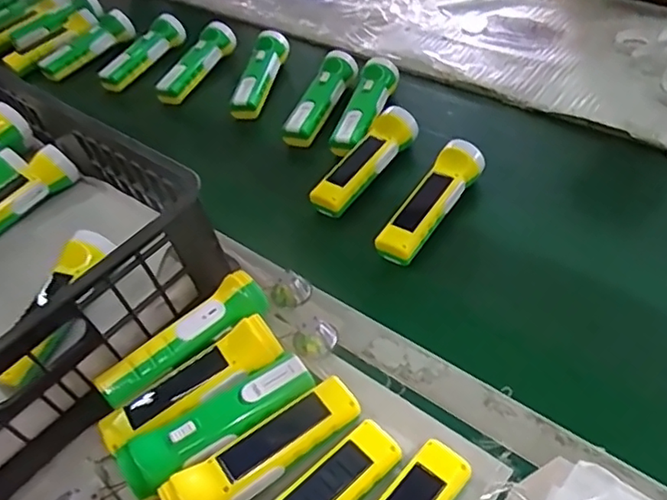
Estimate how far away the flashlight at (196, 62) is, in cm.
96.0
